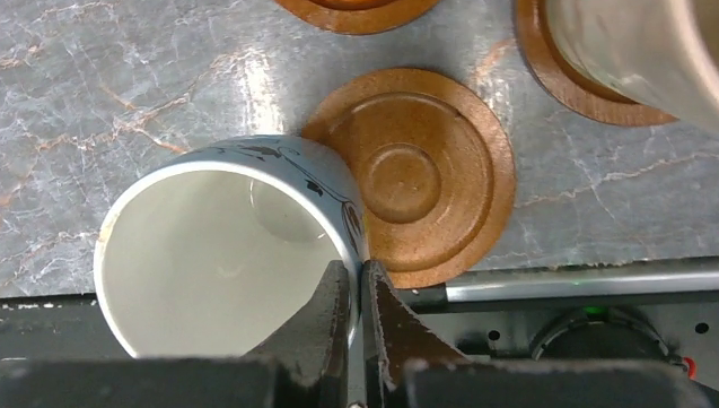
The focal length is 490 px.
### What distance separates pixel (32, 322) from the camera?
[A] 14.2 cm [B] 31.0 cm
B

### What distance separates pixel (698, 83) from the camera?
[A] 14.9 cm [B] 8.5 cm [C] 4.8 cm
B

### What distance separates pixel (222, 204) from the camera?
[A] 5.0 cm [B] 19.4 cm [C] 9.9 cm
B

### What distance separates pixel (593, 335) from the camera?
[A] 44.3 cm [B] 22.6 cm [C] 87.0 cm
B

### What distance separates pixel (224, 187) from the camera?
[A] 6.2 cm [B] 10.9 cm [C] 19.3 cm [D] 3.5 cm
C

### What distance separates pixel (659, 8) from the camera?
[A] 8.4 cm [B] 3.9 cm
A

